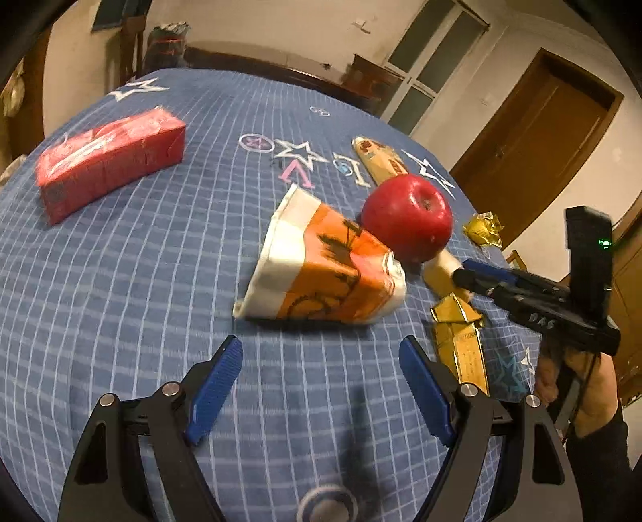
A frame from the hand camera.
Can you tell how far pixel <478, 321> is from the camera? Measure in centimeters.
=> 16.8 centimeters.
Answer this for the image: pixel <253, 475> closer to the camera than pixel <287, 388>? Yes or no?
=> Yes.
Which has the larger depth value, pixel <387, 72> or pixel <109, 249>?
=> Pixel <387, 72>.
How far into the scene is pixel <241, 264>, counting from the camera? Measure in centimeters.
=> 14.7 centimeters.
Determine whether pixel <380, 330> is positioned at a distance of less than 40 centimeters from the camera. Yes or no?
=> Yes.
